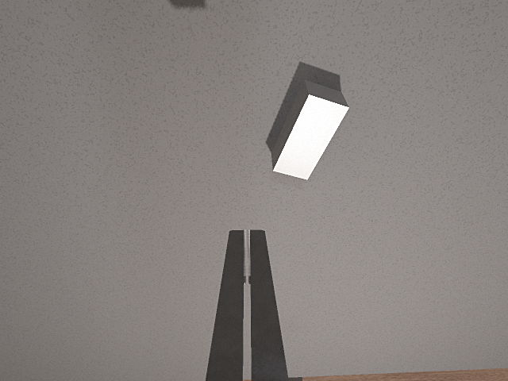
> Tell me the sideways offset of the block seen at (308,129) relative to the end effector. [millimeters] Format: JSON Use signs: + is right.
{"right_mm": 42}
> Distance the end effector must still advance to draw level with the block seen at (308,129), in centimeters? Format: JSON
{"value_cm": 9.5}
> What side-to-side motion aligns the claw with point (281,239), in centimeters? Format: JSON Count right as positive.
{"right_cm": 3.3}
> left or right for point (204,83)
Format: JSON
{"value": "left"}
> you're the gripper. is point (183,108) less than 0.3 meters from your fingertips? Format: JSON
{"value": true}
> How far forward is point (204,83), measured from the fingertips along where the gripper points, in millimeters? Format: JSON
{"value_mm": 119}
